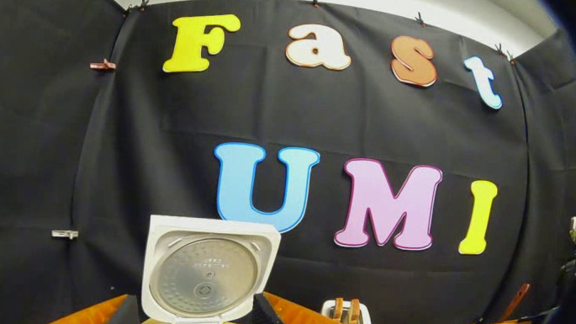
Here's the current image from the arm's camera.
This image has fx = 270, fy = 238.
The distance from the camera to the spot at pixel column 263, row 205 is 82 cm.
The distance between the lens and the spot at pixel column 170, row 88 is 89 cm.
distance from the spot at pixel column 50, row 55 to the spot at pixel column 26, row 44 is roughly 12 cm
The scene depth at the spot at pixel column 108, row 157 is 82 cm.
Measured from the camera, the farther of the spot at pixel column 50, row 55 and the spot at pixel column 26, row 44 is the spot at pixel column 50, row 55.
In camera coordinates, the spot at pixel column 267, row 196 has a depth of 83 cm.
